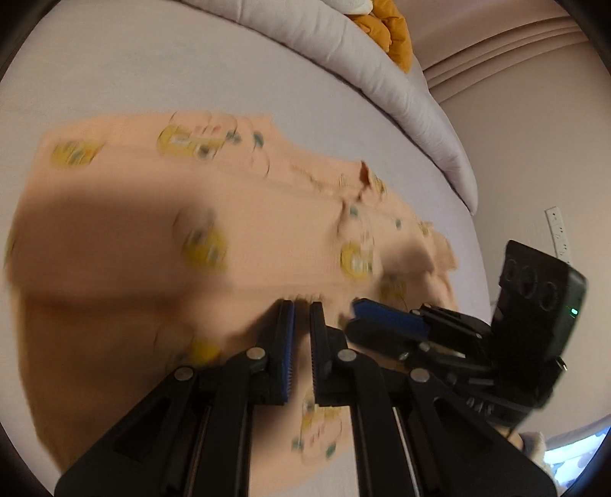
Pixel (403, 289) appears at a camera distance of 18.6 centimeters.
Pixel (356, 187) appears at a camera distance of 19.6 centimeters.
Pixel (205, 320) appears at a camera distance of 9.2 centimeters.
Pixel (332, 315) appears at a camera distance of 14.1 centimeters.
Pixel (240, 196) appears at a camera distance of 11.5 centimeters.
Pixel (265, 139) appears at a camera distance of 14.4 centimeters.
